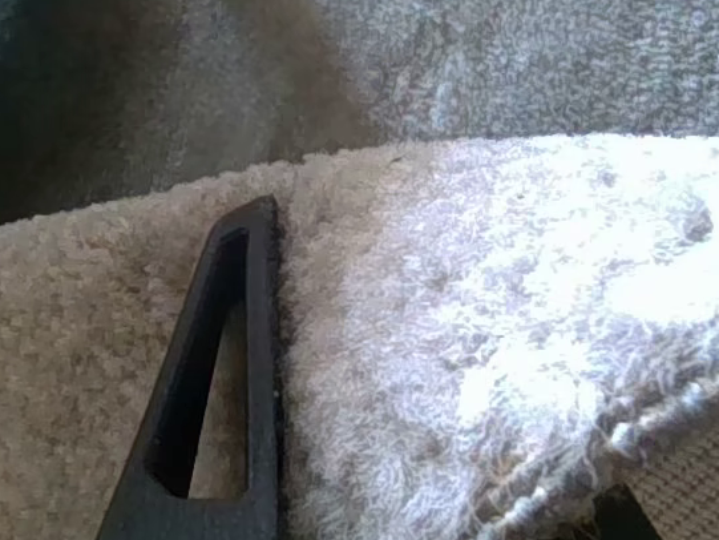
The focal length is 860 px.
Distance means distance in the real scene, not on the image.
**What's the distance between the point at (59, 123) and the point at (263, 107)? Tell me briefly.**
Looks like 17.2 cm.

**The point at (227, 124) is how far from the camera? Tell me briefly.**
That's 37.1 cm.

**Measured from the camera, is the point at (263, 107) farther than the point at (5, 137)? (Y/N)**
N

**does the point at (487, 1) sit further than 10 cm away from the lens
(Y/N)**
Y

